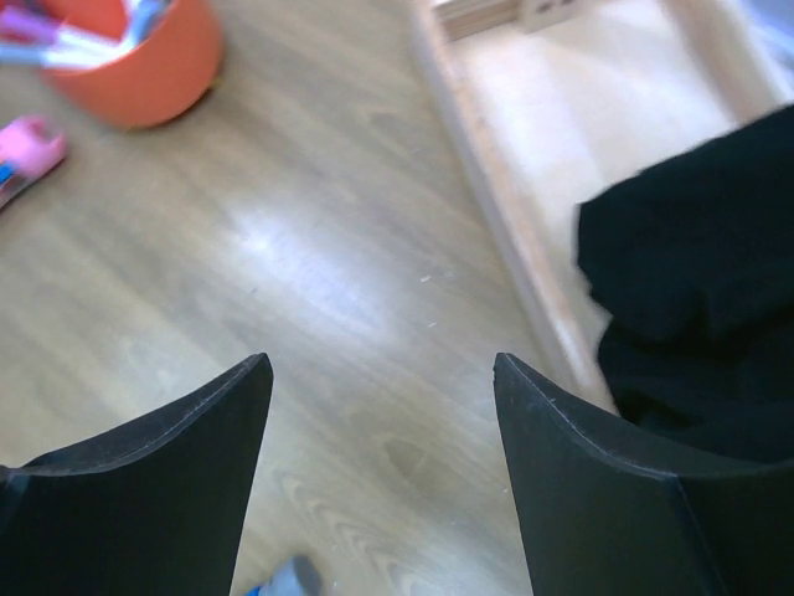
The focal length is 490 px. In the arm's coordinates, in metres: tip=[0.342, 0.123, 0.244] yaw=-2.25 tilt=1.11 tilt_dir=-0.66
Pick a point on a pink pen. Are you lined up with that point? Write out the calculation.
Pink pen: at (31, 145)
Where the gripper would land if it went straight down: (407, 396)
Error right in the image: about -0.309 m
Error up in the image: about 0.206 m
Image right, in the arm's axes = (cos(yaw), sin(yaw)) = (cos(-2.25), sin(-2.25)) = (-0.628, -0.778)
Image up, in the arm's axes = (-sin(yaw), cos(yaw)) = (0.778, -0.628)
Move = error right * image right + error up * image up = -0.309 * (-0.628, -0.778) + 0.206 * (0.778, -0.628) = (0.354, 0.111) m
New position = tip + move = (0.342, 0.123) + (0.354, 0.111) = (0.696, 0.234) m
Distance to move = sqrt(0.354^2 + 0.111^2) = 0.371 m
Lined up (within 0.02 m)? 0.371 >= 0.02, so no
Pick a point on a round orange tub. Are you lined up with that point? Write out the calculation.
Round orange tub: at (153, 83)
Where the gripper would land if it went straight down: (407, 396)
Error right in the image: about -0.194 m
Error up in the image: about 0.238 m
Image right, in the arm's axes = (cos(yaw), sin(yaw)) = (cos(-2.25), sin(-2.25)) = (-0.628, -0.778)
Image up, in the arm's axes = (-sin(yaw), cos(yaw)) = (0.778, -0.628)
Move = error right * image right + error up * image up = -0.194 * (-0.628, -0.778) + 0.238 * (0.778, -0.628) = (0.307, 0.001) m
New position = tip + move = (0.342, 0.123) + (0.307, 0.001) = (0.649, 0.124) m
Distance to move = sqrt(0.307^2 + 0.001^2) = 0.307 m
Lined up (within 0.02 m)? 0.307 >= 0.02, so no
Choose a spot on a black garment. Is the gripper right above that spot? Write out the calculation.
Black garment: at (687, 242)
Where the gripper would land if it went straight down: (407, 396)
Error right in the image: about 0.174 m
Error up in the image: about 0.084 m
Image right, in the arm's axes = (cos(yaw), sin(yaw)) = (cos(-2.25), sin(-2.25)) = (-0.628, -0.778)
Image up, in the arm's axes = (-sin(yaw), cos(yaw)) = (0.778, -0.628)
Move = error right * image right + error up * image up = 0.174 * (-0.628, -0.778) + 0.084 * (0.778, -0.628) = (-0.044, -0.188) m
New position = tip + move = (0.342, 0.123) + (-0.044, -0.188) = (0.298, -0.065) m
Distance to move = sqrt((-0.044)^2 + (-0.188)^2) = 0.193 m
Lined up (within 0.02 m)? 0.193 >= 0.02, so no
